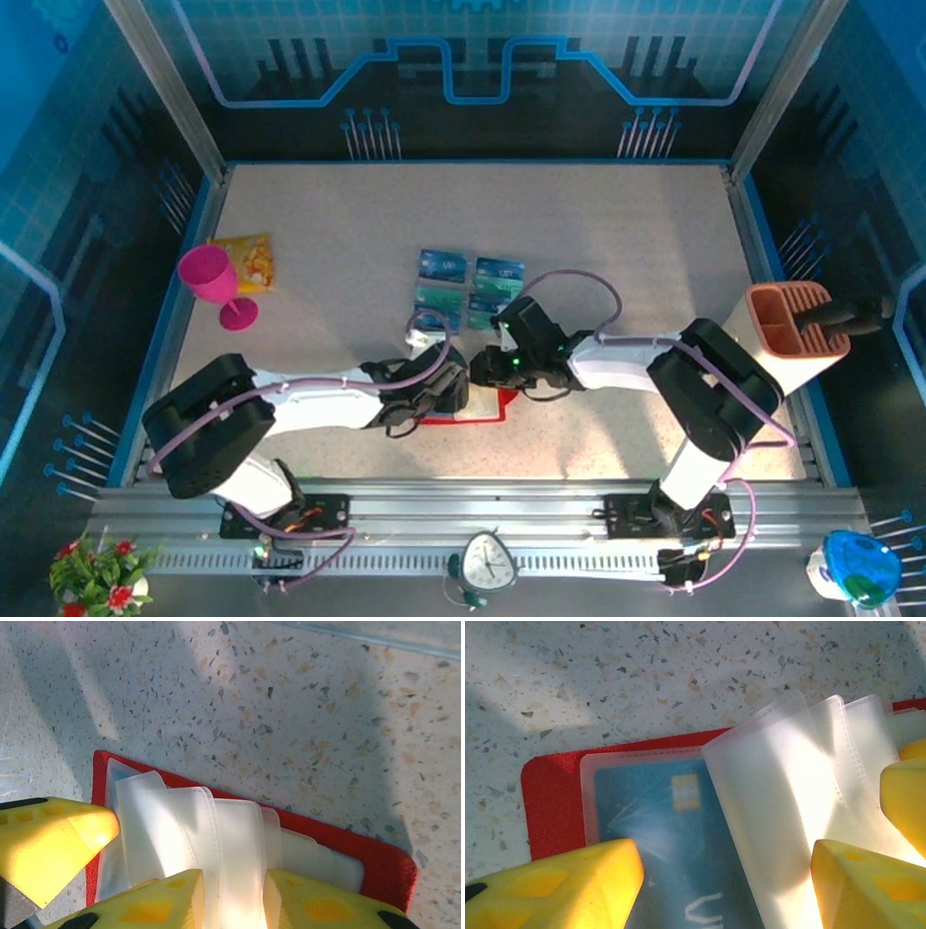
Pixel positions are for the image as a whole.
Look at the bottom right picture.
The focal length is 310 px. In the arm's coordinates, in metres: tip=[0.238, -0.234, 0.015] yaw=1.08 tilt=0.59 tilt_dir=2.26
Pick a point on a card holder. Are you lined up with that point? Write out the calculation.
Card holder: pixel (552, 798)
Where the gripper would land: (718, 853)
Error right in the image: about -0.049 m
Error up in the image: about 0.018 m
Image right, in the arm's axes = (cos(yaw), sin(yaw)) = (cos(1.08), sin(1.08)) = (0.471, 0.882)
Image up, in the arm's axes = (-sin(yaw), cos(yaw)) = (-0.882, 0.471)
Move = error right * image right + error up * image up = -0.049 * (0.471, 0.882) + 0.018 * (-0.882, 0.471) = (-0.039, -0.035) m
Target = tip + move = (0.238, -0.234) + (-0.039, -0.035) = (0.199, -0.269) m
Distance to move = sqrt((-0.039)^2 + (-0.035)^2) = 0.052 m
Lined up (within 0.02 m)? 0.052 >= 0.02, so no
